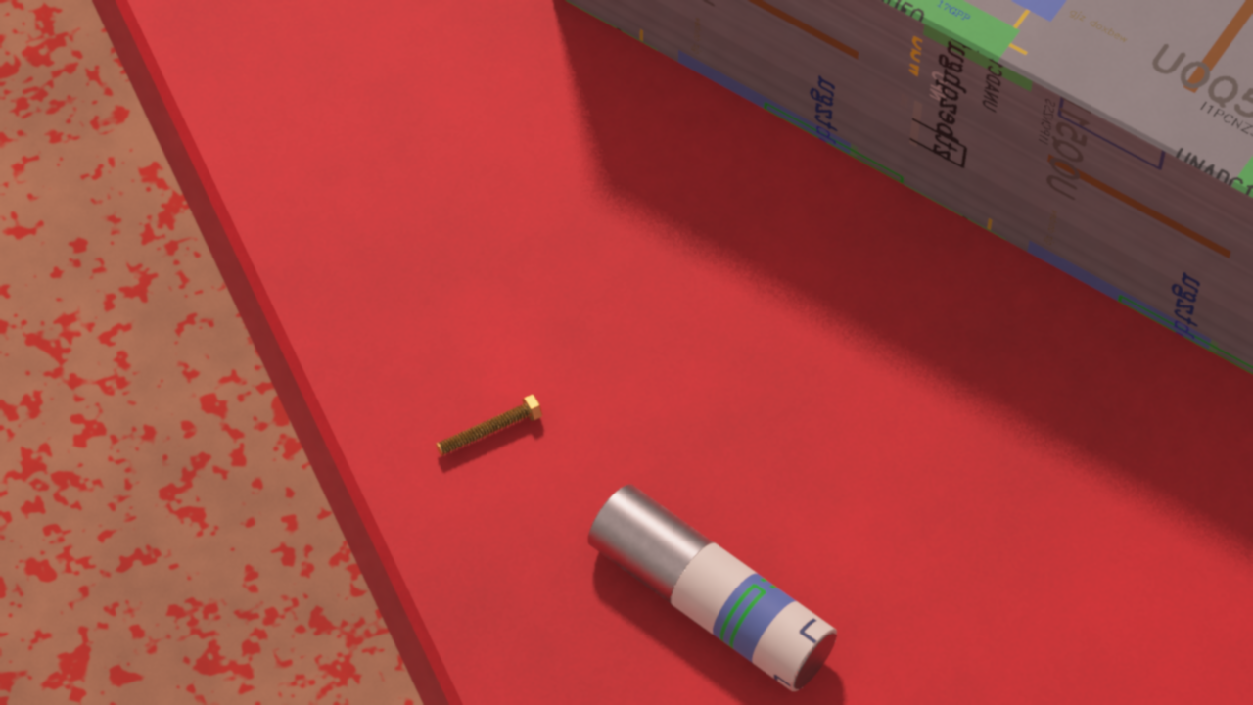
how far away is the battery located at (712, 587) from the camera in this shot
(in inches) Number only. 31.4
Please estimate how far the battery located at (712, 587) lies from the bolt located at (491, 425). (in inches) Number only. 2.4
What's the length of the vector from the spot at (639, 397) to the spot at (942, 132)? (in inches) Number only. 3.1
Where along the depth axis is the bolt located at (491, 425), counting from the camera? (in inches) Number only. 32.6
In this picture, how far from the camera is the spot at (922, 113)? (in inches) Number only. 33.0
